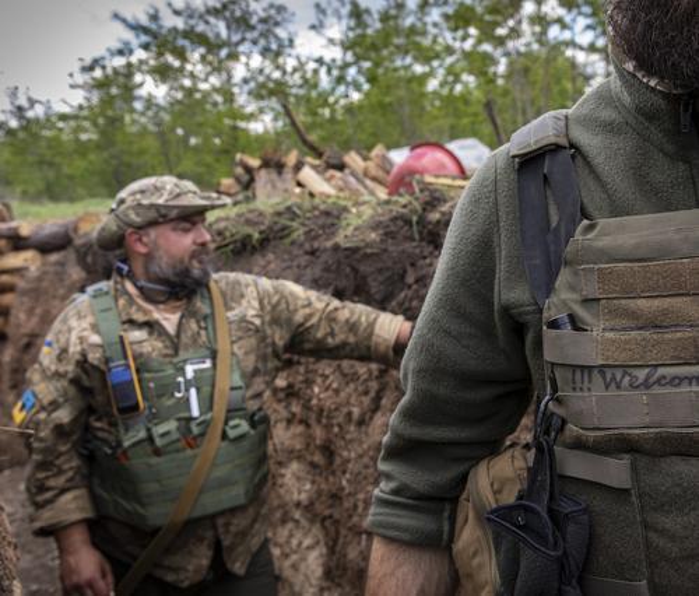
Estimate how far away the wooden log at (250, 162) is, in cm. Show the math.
Opposite edges: (234, 157), (261, 165)
True size ≈ 34.1 cm
Size in the image = √((261 - 234)² + (165 - 157)²) = 28 px
Focal length ≈ 700 px
Distance = focal length · true size / size in the image = 700 · 34.1 / 28 = 852.5 cm
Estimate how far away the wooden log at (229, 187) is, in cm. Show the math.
Opposite edges: (217, 189), (242, 189)
True size ≈ 31.1 cm
Size in the image = 242 - 217 = 25 px
Distance = focal length · true size / size in the image = 700 · 31.1 / 25 = 870.8 cm
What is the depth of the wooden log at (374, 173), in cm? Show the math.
Opposite edges: (363, 167), (388, 180)
True size ≈ 31.3 cm
Size in the image = √((388 - 363)² + (180 - 167)²) = 28 px
Distance = focal length · true size / size in the image = 700 · 31.3 / 28 = 782.5 cm
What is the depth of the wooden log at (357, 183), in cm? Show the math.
Opposite edges: (345, 169), (369, 195)
True size ≈ 37.0 cm
Size in the image = √((369 - 345)² + (195 - 169)²) = 35 px
Distance = focal length · true size / size in the image = 700 · 37.0 / 35 = 740.0 cm
